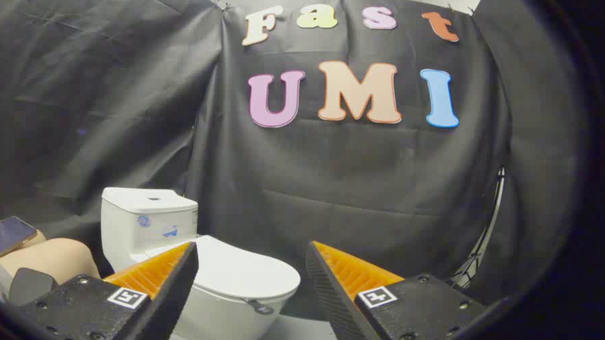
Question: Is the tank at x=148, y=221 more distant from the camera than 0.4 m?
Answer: yes

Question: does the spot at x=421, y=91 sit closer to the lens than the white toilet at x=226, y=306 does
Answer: no

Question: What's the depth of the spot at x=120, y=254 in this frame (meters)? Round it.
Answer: 0.43 m.

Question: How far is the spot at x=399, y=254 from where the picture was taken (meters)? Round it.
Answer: Its depth is about 0.72 m.

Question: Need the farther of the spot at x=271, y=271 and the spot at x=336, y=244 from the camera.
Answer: The spot at x=336, y=244 is further away.

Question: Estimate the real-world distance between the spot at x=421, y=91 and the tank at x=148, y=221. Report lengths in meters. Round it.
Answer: 1.11 m

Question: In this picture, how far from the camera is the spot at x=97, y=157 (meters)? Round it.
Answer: Roughly 0.49 m from the viewpoint.

